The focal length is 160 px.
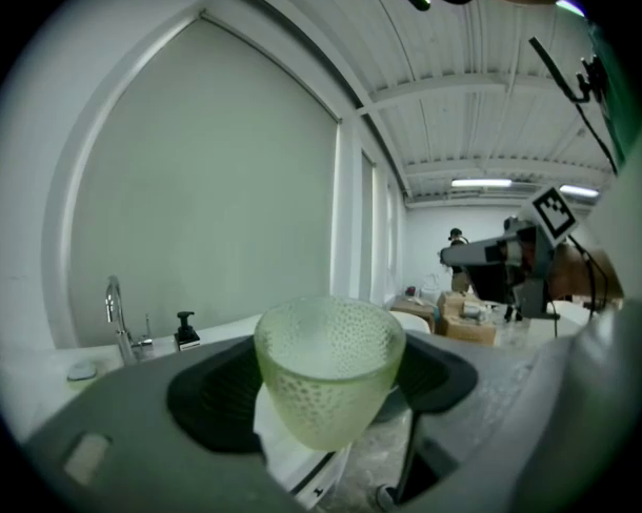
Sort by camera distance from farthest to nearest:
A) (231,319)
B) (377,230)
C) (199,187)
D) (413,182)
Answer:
(413,182) > (377,230) > (231,319) > (199,187)

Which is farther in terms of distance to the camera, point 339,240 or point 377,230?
point 377,230

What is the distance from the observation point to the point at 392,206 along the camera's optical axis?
303.3 cm

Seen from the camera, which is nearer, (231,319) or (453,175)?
(231,319)

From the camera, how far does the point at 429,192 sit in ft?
12.256

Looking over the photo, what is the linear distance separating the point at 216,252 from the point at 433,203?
4965 mm

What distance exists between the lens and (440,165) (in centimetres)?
266.6

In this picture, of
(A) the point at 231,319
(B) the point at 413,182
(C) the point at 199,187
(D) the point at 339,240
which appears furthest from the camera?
(B) the point at 413,182

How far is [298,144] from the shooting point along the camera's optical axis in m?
1.012

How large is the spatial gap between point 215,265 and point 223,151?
1.780ft

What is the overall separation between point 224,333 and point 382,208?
95.07 inches

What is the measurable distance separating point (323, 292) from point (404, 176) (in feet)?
10.813

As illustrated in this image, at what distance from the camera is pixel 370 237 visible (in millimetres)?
2169

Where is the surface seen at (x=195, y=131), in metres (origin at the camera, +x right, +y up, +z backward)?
(-0.557, 0.560, -0.483)

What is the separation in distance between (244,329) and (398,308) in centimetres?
196.7

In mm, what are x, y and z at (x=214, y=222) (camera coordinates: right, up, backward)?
(-463, 150, -604)

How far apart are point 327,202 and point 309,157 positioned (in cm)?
39.0

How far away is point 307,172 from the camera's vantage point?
1098 mm

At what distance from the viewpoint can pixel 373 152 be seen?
81.75 inches

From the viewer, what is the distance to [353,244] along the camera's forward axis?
4.387 ft

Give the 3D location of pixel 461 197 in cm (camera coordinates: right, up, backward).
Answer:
(387.1, 164.1, -340.2)

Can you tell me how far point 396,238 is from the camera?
10.106ft

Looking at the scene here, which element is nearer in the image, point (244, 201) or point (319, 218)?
point (244, 201)
